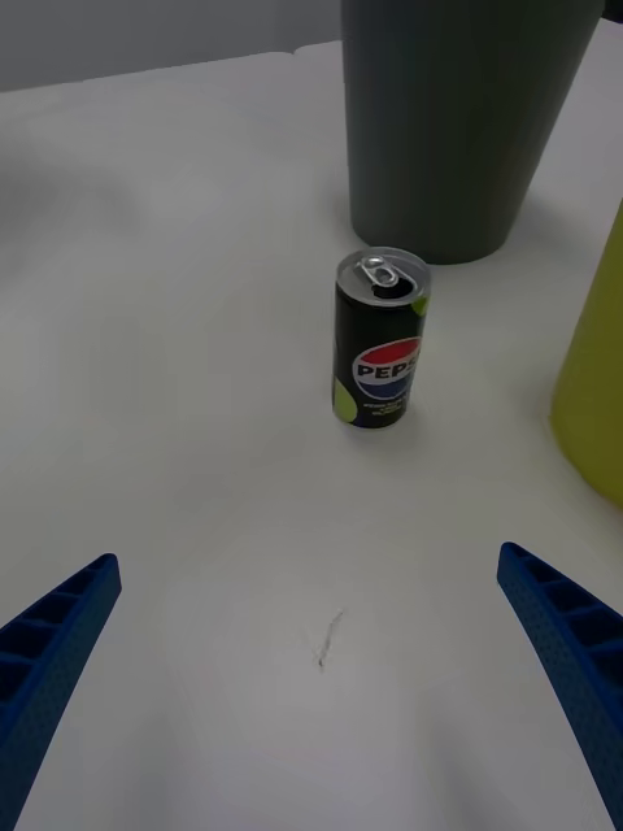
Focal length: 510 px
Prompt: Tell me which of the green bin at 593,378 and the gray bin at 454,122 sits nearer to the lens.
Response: The green bin.

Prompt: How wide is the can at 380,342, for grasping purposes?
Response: 4.9 cm.

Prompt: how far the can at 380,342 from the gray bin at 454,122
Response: 20.0 cm.

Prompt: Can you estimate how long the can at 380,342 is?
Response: 11.1 cm.

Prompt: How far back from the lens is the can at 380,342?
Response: 27.5 cm.

